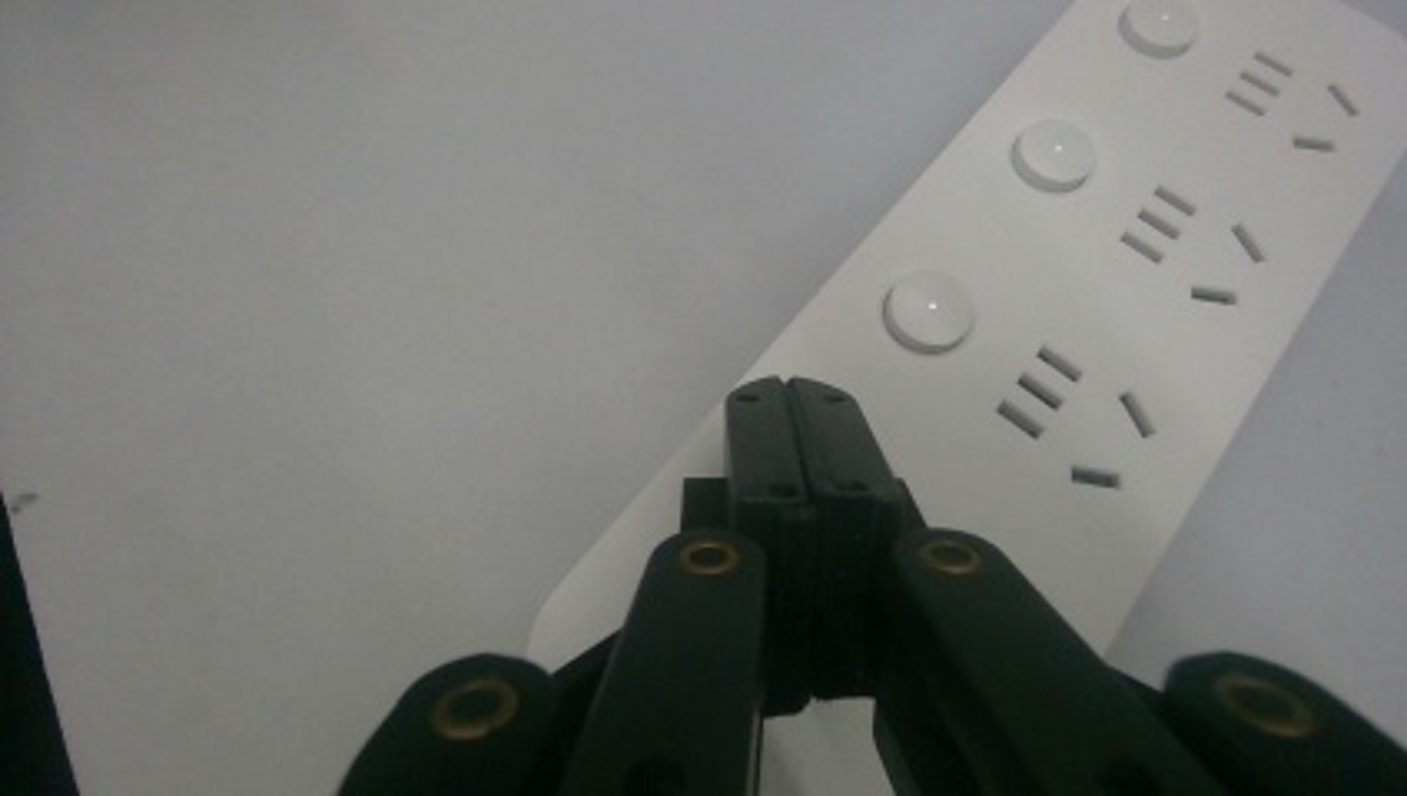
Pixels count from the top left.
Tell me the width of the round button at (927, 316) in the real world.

1.4 cm

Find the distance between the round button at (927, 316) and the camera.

11.9 cm

